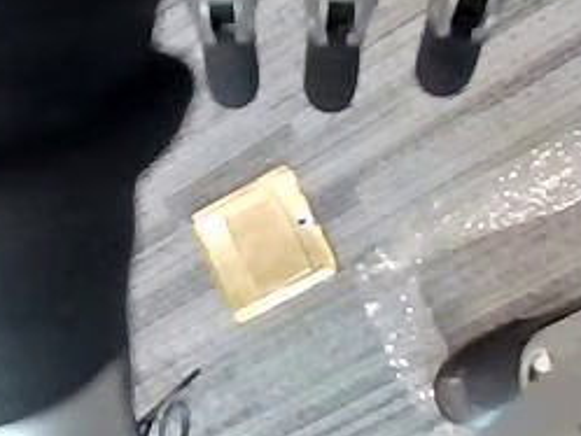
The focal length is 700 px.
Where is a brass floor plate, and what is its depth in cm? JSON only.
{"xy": [264, 245], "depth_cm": 65.4}
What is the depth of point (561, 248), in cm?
61.6
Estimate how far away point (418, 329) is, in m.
0.619
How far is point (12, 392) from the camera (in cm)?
6.7
